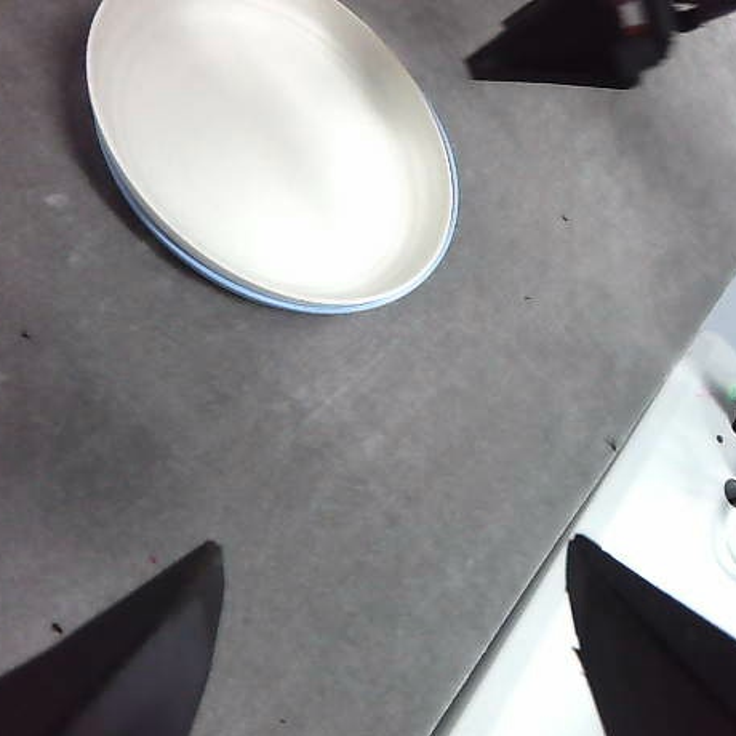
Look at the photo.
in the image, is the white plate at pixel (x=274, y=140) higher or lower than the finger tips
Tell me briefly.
The white plate at pixel (x=274, y=140) is higher in the image.
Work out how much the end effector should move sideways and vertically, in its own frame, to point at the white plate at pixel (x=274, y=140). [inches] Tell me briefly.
Go 2.8 inches left and 2.2 inches up.
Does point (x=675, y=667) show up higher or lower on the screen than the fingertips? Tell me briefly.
Point (x=675, y=667) is lower in the photo.
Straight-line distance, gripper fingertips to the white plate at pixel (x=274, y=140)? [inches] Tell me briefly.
Roughly 13.3 inches.
